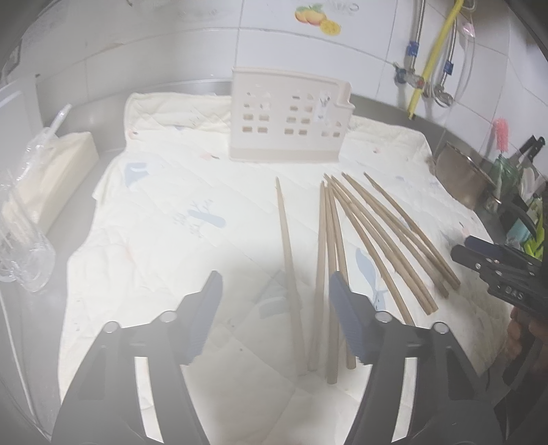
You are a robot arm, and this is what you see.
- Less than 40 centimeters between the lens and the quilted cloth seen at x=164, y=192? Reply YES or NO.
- YES
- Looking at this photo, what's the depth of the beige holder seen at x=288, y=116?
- about 27.4 centimeters
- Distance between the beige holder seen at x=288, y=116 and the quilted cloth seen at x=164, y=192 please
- about 19.7 centimeters
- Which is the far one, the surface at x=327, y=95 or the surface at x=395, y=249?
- the surface at x=327, y=95
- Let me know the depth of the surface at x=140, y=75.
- about 27.0 centimeters
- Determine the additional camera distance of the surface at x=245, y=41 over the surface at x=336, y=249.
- about 6.5 centimeters
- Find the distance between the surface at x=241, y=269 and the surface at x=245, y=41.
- about 38.9 centimeters
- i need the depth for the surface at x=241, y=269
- about 18.4 centimeters
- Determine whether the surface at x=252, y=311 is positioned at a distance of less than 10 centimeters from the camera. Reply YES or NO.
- NO
